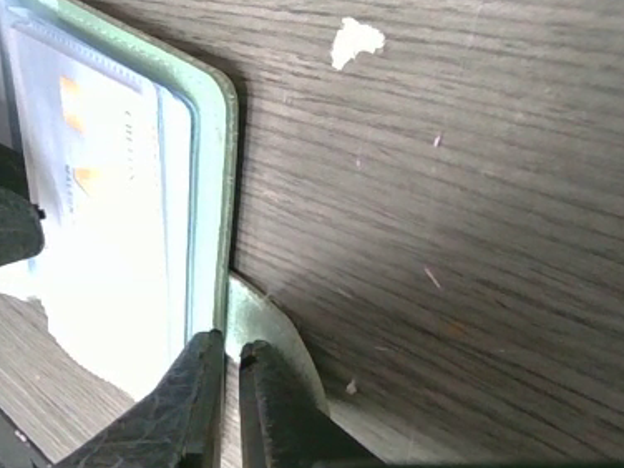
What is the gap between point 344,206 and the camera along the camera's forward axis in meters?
0.121

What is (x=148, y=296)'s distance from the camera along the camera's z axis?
16.3cm

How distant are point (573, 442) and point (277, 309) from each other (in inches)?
2.36

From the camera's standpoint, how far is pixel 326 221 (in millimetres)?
125

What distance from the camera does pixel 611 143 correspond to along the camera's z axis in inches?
3.45

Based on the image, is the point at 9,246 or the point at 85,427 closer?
the point at 9,246

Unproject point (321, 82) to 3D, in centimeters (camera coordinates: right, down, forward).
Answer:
(0.1, -2.4, 11.5)

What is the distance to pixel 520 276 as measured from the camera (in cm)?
10.2

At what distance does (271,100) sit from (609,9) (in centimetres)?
5.8

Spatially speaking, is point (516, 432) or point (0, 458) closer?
point (516, 432)

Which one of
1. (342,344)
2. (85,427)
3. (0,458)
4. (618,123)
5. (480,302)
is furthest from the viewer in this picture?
(0,458)

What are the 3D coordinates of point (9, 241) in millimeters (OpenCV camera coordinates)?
(-73, 2, 168)

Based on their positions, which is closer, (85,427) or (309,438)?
(309,438)

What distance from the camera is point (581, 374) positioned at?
10.0 cm

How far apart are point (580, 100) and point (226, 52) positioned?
64 mm

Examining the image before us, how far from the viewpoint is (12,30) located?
16.8 cm

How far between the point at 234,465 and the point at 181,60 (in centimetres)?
10.1

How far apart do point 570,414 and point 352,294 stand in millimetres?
40

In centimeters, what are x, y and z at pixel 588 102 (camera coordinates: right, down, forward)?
(3.2, -1.5, 8.8)

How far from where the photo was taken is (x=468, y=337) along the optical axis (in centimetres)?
11.2

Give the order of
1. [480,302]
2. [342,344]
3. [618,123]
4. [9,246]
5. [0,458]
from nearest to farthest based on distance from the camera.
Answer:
[618,123] < [480,302] < [342,344] < [9,246] < [0,458]

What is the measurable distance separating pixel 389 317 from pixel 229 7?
0.060m

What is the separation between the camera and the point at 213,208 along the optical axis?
0.138 metres
